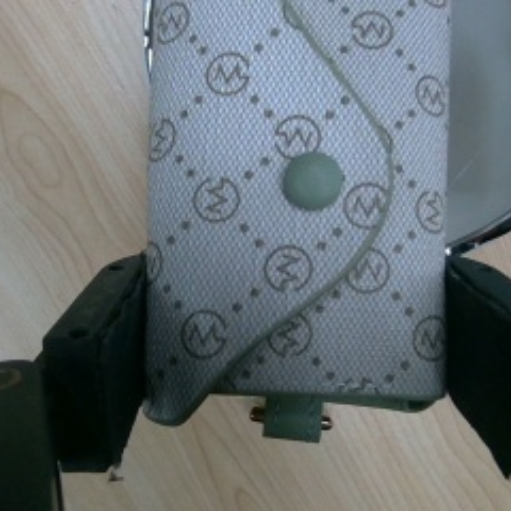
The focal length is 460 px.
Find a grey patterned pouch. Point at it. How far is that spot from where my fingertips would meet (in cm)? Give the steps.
Where the fingertips would meet: pixel (288, 290), depth ≈ 11.2 cm
Grey patterned pouch: pixel (299, 113), depth ≈ 8.4 cm
Ahead = object depth - fingertip depth = 8.4 - 11.2 = -2.8 cm
Right of the fingertips ≈ 0.0 cm
Down from the fingertips ≈ -3.4 cm
Distance = sqrt(ahead^2 + right^2 + down^2) = sqrt((-2.8)^2 + 0.0^2 + (-3.4)^2) = 4.4 cm
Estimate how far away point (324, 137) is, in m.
0.084
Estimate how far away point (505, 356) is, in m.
0.073
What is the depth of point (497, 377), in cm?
7.5
